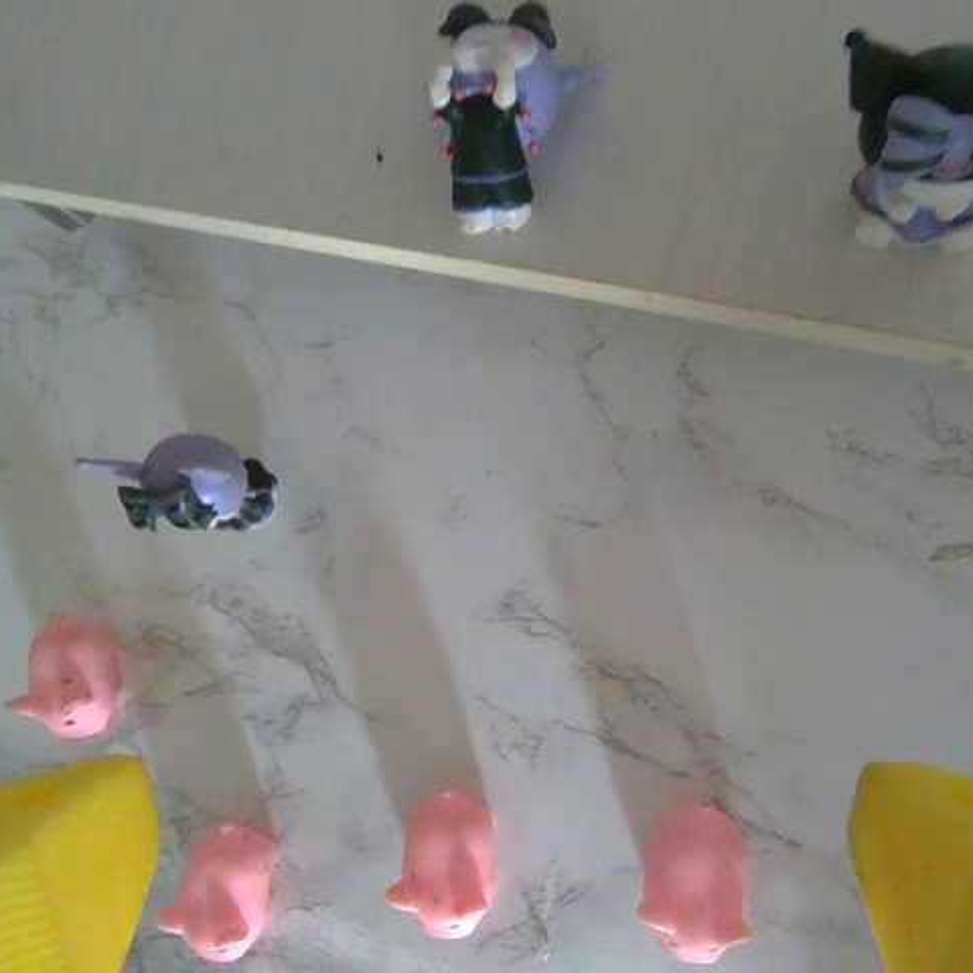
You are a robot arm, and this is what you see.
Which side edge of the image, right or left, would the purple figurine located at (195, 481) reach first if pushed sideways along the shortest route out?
Left.
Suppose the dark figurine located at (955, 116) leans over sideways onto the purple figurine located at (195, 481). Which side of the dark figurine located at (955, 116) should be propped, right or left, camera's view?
Left.
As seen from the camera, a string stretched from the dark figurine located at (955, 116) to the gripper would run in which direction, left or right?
Left.
